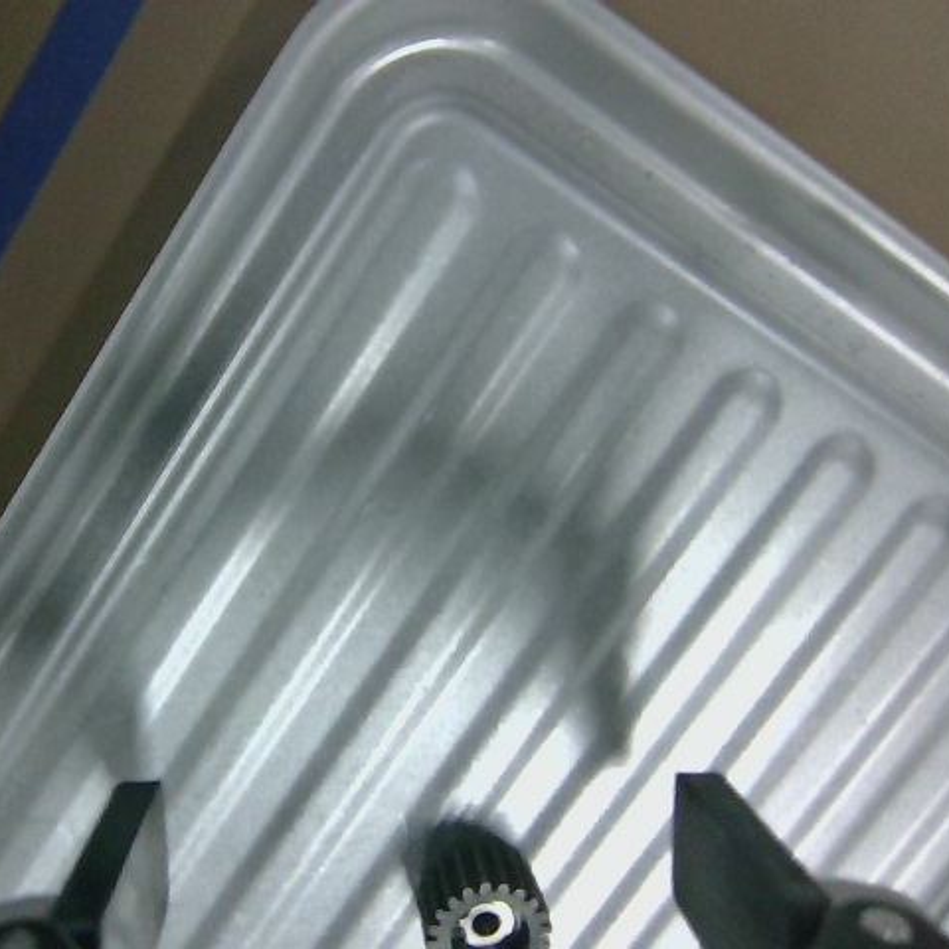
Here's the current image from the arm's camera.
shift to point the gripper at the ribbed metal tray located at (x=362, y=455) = 0.9 centimeters left / 6.2 centimeters up
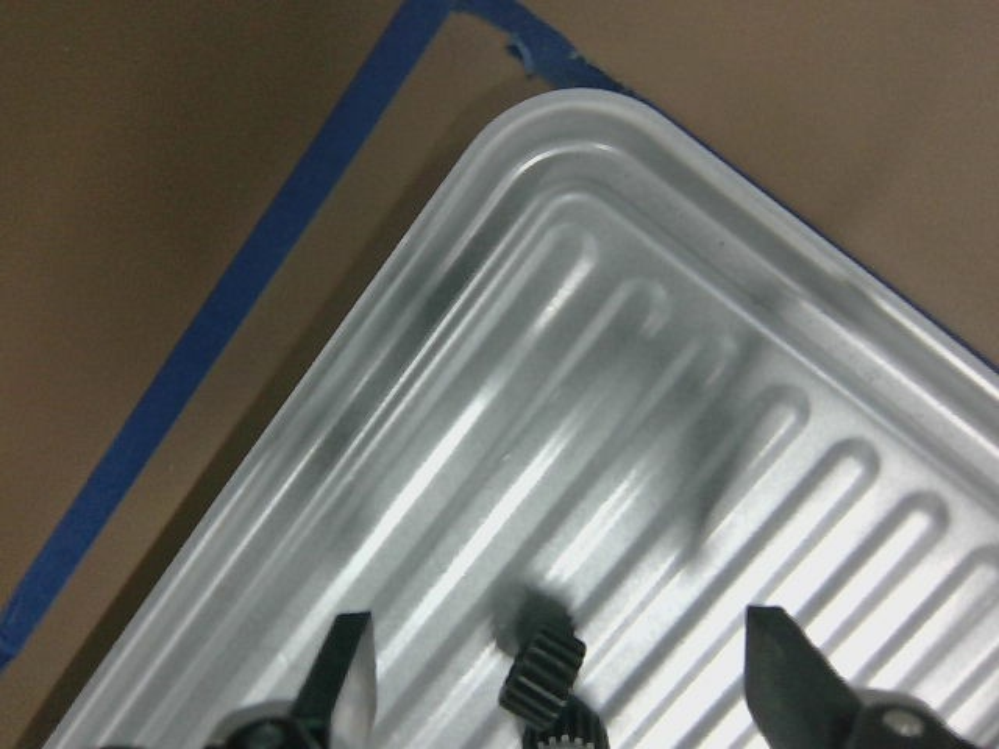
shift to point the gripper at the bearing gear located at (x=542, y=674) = 0.3 centimeters left / 1.0 centimeters down
